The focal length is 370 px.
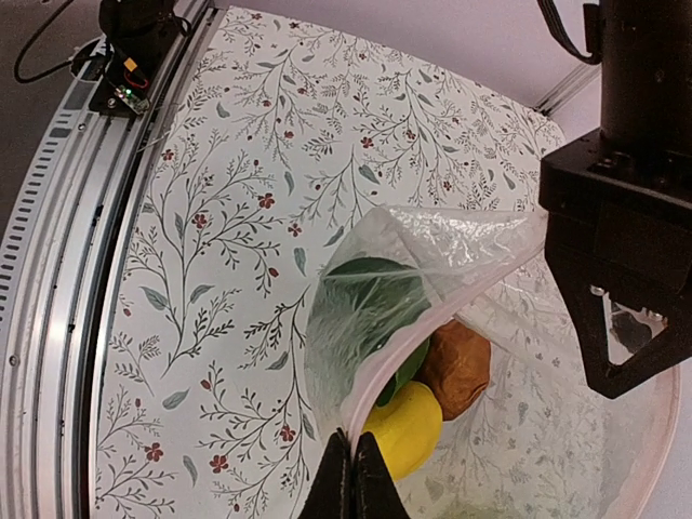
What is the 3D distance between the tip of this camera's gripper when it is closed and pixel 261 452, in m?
0.269

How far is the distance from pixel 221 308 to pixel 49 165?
270mm

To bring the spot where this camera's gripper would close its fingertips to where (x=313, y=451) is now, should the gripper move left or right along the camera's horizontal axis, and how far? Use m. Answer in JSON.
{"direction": "left", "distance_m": 0.036}

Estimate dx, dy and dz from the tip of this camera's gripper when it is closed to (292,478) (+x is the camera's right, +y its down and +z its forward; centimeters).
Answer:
(-5.5, 16.3, 21.8)

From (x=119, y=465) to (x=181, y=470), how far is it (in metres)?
0.061

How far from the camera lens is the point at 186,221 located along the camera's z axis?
0.359 meters

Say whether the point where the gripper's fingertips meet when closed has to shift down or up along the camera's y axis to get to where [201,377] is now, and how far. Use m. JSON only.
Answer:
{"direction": "down", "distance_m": 0.062}

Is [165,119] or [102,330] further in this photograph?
[165,119]

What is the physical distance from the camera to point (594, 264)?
0.092m

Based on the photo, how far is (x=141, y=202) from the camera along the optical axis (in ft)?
1.145

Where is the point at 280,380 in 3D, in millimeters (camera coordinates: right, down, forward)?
(-66, 120, 341)

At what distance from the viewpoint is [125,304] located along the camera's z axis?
12.29 inches

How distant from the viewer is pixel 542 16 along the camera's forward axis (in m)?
0.506

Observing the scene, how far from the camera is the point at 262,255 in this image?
1.233ft

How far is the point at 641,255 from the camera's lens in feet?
0.248

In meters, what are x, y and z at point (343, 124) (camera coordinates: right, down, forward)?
(-0.006, -0.175, 0.468)

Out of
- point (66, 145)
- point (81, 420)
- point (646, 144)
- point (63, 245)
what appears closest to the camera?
point (646, 144)

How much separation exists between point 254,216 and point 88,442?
0.293 metres

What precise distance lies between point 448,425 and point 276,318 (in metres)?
0.229

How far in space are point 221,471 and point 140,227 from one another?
256 mm

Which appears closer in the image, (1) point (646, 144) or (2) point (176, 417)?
(1) point (646, 144)

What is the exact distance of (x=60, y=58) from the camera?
0.357 metres

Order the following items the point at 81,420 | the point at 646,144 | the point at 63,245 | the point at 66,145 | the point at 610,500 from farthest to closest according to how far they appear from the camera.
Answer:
the point at 610,500 > the point at 66,145 > the point at 63,245 > the point at 81,420 > the point at 646,144

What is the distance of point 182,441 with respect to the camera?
29.0 centimetres

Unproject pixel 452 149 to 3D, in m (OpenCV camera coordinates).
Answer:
(0.157, -0.161, 0.524)

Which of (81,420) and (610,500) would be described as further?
(610,500)

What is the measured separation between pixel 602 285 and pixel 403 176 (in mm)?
396
